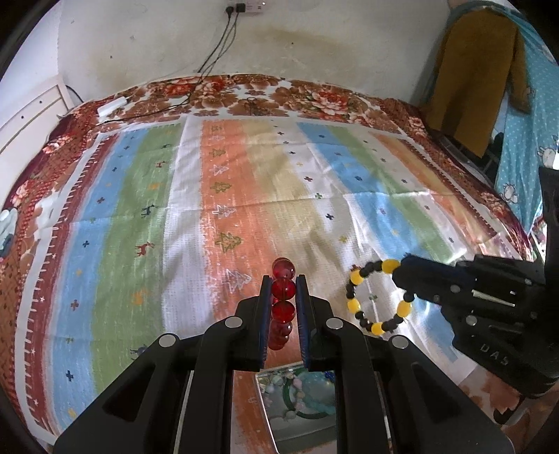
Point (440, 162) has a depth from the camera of 79.3 centimetres.
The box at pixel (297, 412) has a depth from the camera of 18.0 centimetres.
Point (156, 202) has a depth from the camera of 35.0 centimetres.
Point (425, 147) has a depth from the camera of 84.9 centimetres.
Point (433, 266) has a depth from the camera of 11.9 centimetres.
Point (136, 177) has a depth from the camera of 38.5 centimetres.
